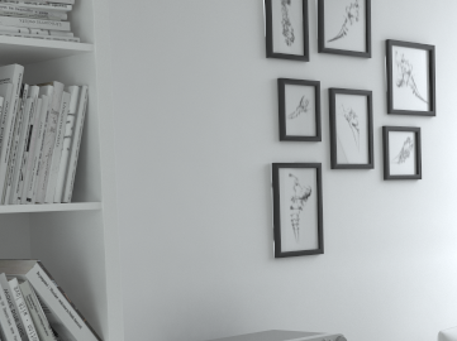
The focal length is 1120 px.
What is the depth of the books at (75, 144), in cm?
274.7
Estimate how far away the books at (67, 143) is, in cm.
274.7
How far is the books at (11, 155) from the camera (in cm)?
263.0
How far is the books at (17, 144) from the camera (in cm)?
265.3
